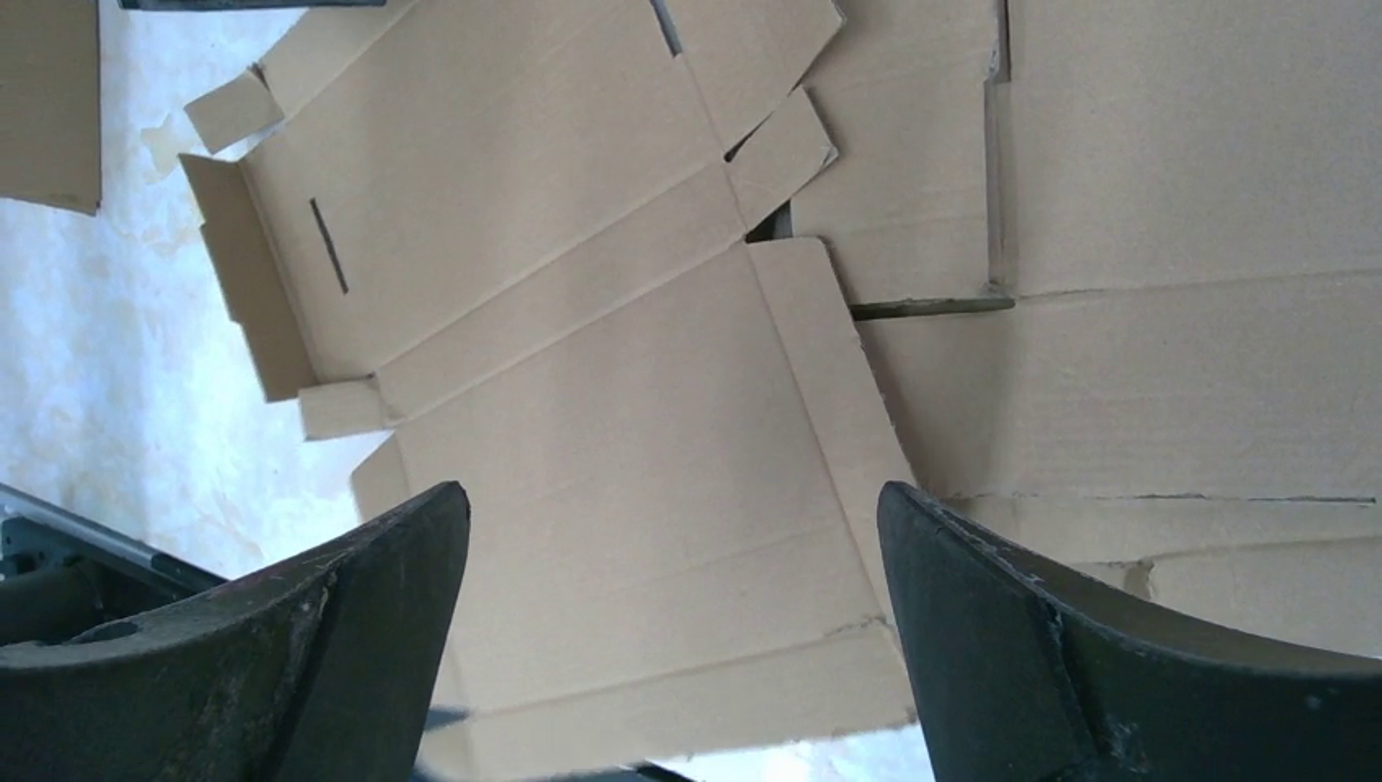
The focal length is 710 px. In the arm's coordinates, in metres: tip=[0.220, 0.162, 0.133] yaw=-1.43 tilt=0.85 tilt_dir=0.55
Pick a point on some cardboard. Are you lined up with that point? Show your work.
Cardboard: at (49, 39)
Spot straight below the gripper: (799, 426)
Gap right in the image ≈ -0.401 m
Gap up in the image ≈ 0.180 m
Image right, in the arm's axes = (cos(yaw), sin(yaw)) = (cos(-1.43), sin(-1.43)) = (0.140, -0.990)
Image up, in the arm's axes = (-sin(yaw), cos(yaw)) = (0.990, 0.140)
Move = gap right × image right + gap up × image up = -0.401 × (0.140, -0.990) + 0.180 × (0.990, 0.140) = (0.122, 0.422) m
New position = tip + move = (0.220, 0.162) + (0.122, 0.422) = (0.342, 0.584) m
Length of the move = √(0.122² + 0.422²) = 0.439 m
Lined up (within 0.02 m)? 0.439 ≥ 0.02, so no
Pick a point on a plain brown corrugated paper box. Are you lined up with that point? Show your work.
Plain brown corrugated paper box: at (506, 294)
Spot straight below the gripper: (799, 426)
Gap right in the image ≈ -0.134 m
Gap up in the image ≈ 0.047 m
Image right, in the arm's axes = (cos(yaw), sin(yaw)) = (cos(-1.43), sin(-1.43)) = (0.140, -0.990)
Image up, in the arm's axes = (-sin(yaw), cos(yaw)) = (0.990, 0.140)
Move = gap right × image right + gap up × image up = -0.134 × (0.140, -0.990) + 0.047 × (0.990, 0.140) = (0.028, 0.139) m
New position = tip + move = (0.220, 0.162) + (0.028, 0.139) = (0.248, 0.301) m
Length of the move = √(0.028² + 0.139²) = 0.142 m
Lined up (within 0.02 m)? 0.142 ≥ 0.02, so no
